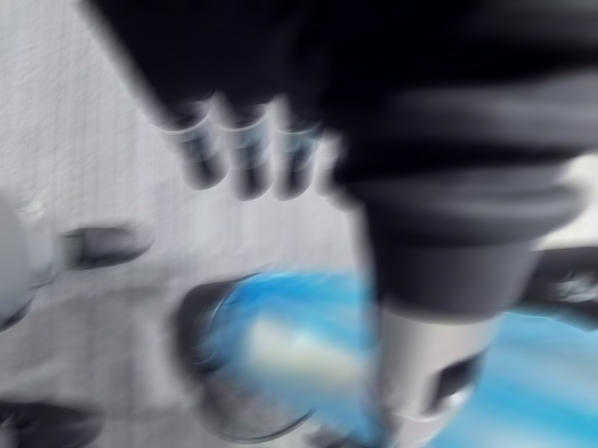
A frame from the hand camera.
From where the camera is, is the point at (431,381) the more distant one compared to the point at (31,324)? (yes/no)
no
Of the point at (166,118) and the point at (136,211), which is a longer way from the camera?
the point at (136,211)
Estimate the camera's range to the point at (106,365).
0.460m
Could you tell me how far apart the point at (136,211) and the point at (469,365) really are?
0.543m
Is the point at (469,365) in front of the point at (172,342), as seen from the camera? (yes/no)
yes
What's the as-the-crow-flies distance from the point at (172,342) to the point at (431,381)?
0.541m
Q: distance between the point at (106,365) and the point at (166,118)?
0.510m
